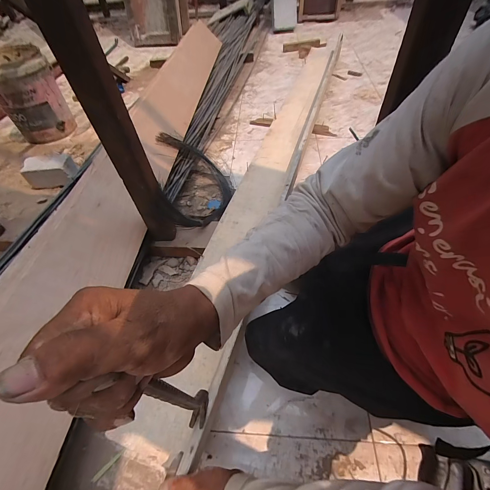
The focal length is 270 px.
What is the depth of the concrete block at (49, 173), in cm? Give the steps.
Edge pixels: (21, 175), (78, 168)
True span ≈ 25.5 cm
Span in the image = √((78 - 21)² + (175 - 168)²) = 57 px
Distance = focal length · true span / span in the image = 270 · 25.5 / 57 = 120.8 cm
